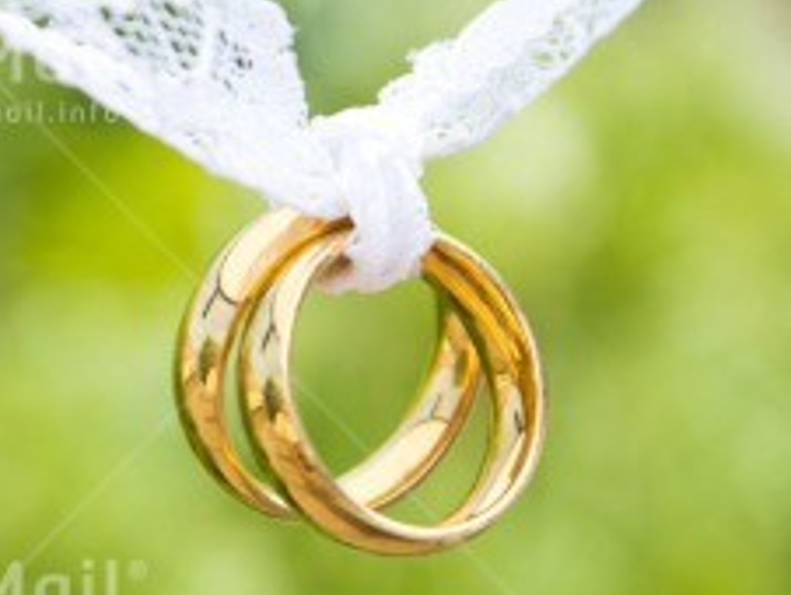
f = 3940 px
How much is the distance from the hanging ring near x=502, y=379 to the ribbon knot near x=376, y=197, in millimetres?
It comes to 21 millimetres.
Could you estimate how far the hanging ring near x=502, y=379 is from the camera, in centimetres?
The depth is 27.7 centimetres.
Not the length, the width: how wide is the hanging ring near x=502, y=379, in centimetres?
roughly 2.1 centimetres
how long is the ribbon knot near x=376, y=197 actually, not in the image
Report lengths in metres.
I'd say 0.012 metres.
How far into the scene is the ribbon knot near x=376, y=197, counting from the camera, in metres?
Roughly 0.264 metres from the viewpoint.
